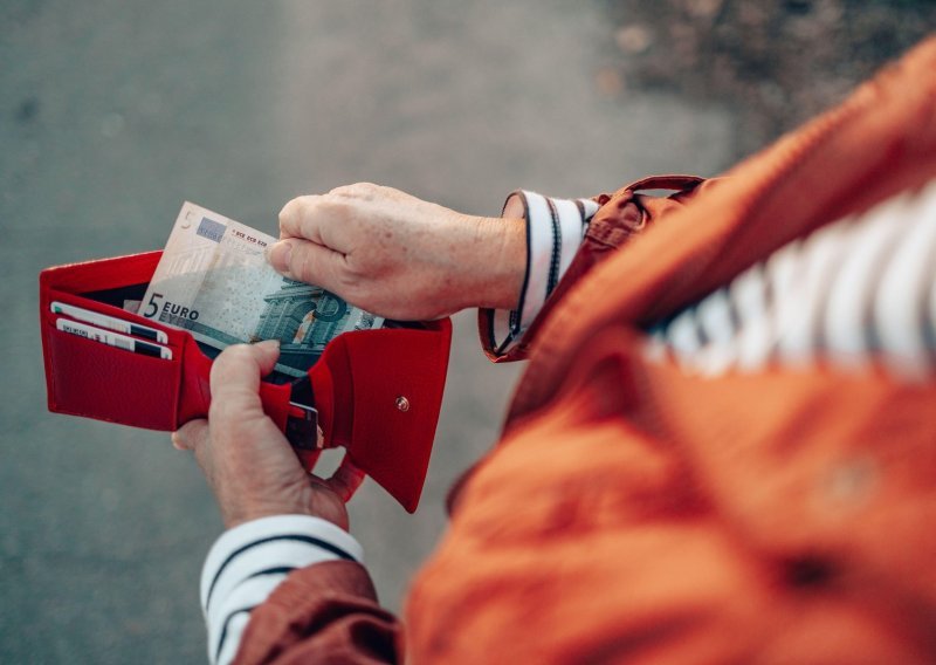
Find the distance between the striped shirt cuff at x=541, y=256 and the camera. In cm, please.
Roughly 55.3 centimetres.
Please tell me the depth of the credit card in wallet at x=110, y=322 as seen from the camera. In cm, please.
Roughly 54.6 centimetres.
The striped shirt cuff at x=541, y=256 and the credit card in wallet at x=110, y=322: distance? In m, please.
Roughly 0.250 metres.
